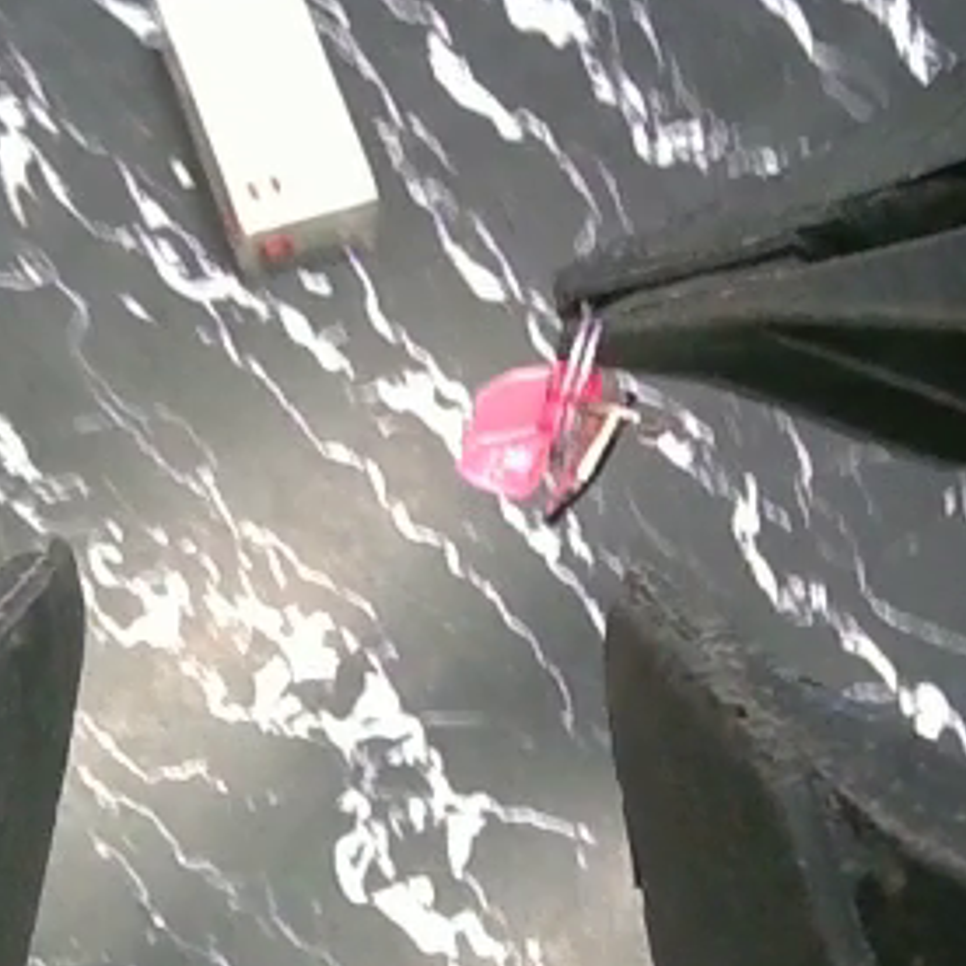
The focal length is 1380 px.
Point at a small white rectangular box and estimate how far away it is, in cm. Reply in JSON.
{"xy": [281, 148], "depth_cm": 50.7}
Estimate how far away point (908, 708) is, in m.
0.510
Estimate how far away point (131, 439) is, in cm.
50.0
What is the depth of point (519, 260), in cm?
54.6
